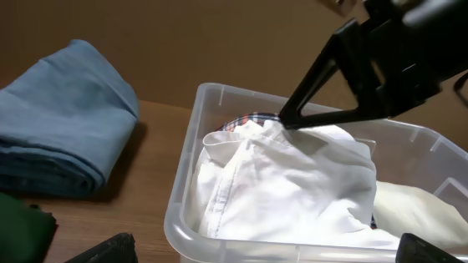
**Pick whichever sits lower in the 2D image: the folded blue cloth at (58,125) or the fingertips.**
The fingertips.

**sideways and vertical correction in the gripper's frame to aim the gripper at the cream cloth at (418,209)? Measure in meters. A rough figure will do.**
Right by 0.20 m, then down by 0.16 m.

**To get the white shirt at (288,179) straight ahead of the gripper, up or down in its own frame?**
Down.

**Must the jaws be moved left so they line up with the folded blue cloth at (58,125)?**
Yes.

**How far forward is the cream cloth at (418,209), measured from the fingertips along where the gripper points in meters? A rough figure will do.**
Approx. 0.22 m.

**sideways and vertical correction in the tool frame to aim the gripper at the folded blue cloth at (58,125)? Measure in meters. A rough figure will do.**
Left by 0.25 m, then down by 0.04 m.

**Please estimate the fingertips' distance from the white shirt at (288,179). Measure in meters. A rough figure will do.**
Approx. 0.12 m.

